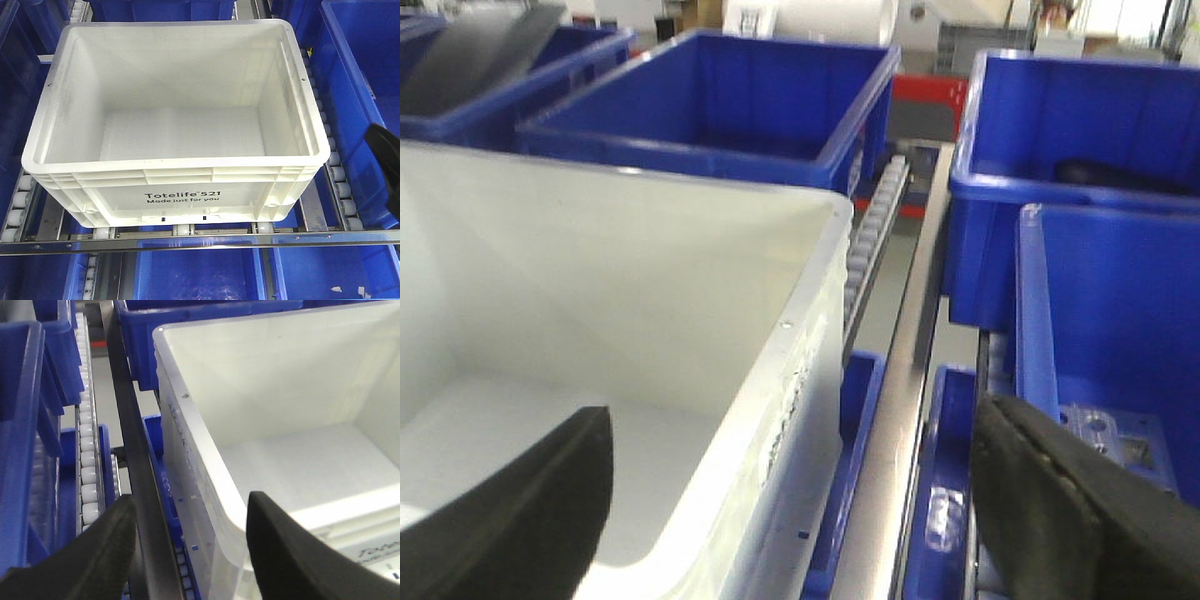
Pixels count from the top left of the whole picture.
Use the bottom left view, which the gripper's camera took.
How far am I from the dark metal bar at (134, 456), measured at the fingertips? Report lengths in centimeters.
Approximately 38.7 cm.
